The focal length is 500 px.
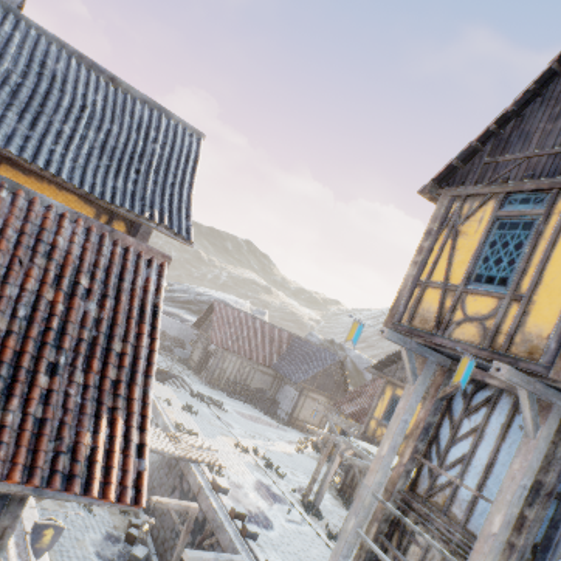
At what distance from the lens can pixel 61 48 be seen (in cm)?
1140

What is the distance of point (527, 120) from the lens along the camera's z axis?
379 inches

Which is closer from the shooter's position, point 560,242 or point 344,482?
point 560,242

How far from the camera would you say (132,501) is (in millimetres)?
5790

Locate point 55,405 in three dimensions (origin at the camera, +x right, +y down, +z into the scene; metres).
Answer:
(-2.72, 1.51, 5.68)

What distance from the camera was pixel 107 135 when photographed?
1129 cm

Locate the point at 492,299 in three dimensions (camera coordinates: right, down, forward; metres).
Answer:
(3.38, 0.34, 8.35)

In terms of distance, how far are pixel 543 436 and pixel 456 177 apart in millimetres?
5320

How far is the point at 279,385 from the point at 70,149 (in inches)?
1166

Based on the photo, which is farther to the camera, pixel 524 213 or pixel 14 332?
pixel 524 213

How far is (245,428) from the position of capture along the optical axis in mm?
27797

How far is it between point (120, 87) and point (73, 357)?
8503 mm

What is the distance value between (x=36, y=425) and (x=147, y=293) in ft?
8.64

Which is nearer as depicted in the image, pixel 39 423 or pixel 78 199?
pixel 39 423

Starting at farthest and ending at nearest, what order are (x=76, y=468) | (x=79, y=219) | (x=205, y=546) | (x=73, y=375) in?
1. (x=205, y=546)
2. (x=79, y=219)
3. (x=73, y=375)
4. (x=76, y=468)

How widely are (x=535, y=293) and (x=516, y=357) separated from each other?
1027 mm

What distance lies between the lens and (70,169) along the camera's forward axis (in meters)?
9.96

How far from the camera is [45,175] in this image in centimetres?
982

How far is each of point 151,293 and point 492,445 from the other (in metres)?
6.78

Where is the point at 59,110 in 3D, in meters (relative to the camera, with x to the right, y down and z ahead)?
(-4.80, -3.63, 10.52)

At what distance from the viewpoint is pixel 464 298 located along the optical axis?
8.85 meters

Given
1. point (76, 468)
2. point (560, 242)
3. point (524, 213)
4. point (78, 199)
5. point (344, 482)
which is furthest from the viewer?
point (344, 482)

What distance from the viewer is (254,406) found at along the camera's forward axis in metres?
35.8
